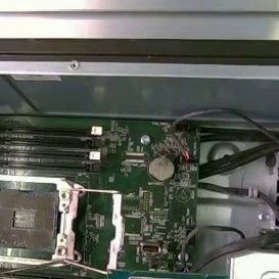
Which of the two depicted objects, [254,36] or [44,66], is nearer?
[44,66]

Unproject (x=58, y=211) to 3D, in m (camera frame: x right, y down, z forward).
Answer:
(-0.066, 0.059, 0.328)

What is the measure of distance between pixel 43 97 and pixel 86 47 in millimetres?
95

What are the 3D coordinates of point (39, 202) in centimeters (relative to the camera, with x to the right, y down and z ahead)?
(-8.3, 5.2, 32.8)

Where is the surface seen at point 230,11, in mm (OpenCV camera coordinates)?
(76, -109, 377)

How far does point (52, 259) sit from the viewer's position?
32.2cm

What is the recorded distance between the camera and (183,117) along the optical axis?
0.31 m

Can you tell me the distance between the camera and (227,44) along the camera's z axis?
20.1 cm

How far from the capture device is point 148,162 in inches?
13.26

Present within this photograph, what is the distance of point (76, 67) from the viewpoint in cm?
19.9

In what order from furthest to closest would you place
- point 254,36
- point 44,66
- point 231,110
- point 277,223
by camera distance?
point 254,36, point 277,223, point 231,110, point 44,66

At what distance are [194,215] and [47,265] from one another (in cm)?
12.5

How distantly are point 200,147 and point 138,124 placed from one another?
0.185ft

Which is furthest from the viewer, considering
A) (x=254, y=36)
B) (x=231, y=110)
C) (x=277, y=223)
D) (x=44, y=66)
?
(x=254, y=36)

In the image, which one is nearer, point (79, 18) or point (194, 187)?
point (194, 187)

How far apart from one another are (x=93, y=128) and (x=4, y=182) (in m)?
0.09

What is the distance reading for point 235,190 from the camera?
13.75 inches

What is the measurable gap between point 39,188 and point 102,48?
0.17 metres

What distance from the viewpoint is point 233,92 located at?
255 millimetres

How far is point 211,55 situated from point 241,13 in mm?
196

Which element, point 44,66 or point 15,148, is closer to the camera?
point 44,66

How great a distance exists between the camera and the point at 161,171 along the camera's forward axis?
0.33 meters

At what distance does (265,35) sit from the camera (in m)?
0.37
